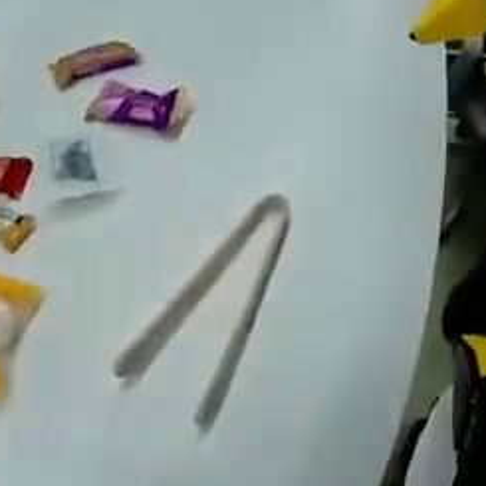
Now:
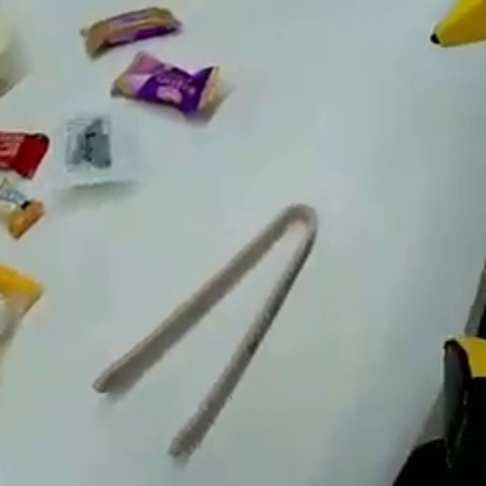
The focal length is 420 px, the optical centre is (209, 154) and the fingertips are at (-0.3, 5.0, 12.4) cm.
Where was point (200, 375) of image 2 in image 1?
[208, 353]
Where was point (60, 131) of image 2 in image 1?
[43, 153]
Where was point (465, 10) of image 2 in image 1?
[433, 16]
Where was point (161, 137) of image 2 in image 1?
[138, 152]
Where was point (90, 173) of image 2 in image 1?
[77, 187]
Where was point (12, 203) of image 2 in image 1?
[6, 219]
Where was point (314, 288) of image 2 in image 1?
[296, 267]
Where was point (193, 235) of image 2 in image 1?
[180, 231]
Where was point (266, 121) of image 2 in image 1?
[231, 132]
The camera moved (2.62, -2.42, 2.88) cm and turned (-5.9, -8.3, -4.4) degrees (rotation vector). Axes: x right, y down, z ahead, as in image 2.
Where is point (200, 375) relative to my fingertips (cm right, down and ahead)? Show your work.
In image 1: (208, 353)
Lens distortion: too large to triangulate
Depth ~ 17.9 cm
Right of the camera ~ -0.4 cm
Down from the camera ~ 10.4 cm
Offset = (right, down, depth) - fingertips = (-0.4, 10.4, 17.9) - (-0.3, 5.0, 12.4) = (-0.1, 5.4, 5.5) cm
Would closing now pinch that exact spot? no
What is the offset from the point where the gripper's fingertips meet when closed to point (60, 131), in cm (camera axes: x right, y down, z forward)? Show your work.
In image 1: (43, 153)
Lens distortion: small
Corrected for the turn = (43, 153) rotated by (5.9, 8.3, 4.4) degrees = (111, 101)
Shift in x = 111 - 60 = 51 px
Pixels from centre = 111 - 209 = -98 px
Depth = (focal length * move right - pixels from centre * move ahead) / shift = (420 * 2.62 - (-98) * 2.88) / 51 = (1100.4 - (-282.24)) / 51 = 1382.64 / 51 = 27.1 cm
Right of the camera ~ -10.0 cm
Down from the camera ~ -1.5 cm
Offset = (right, down, depth) - fingertips = (-10.0, -1.5, 27.1) - (-0.3, 5.0, 12.4) = (-9.7, -6.5, 14.7) cm
Would closing now pinch that exact spot? no
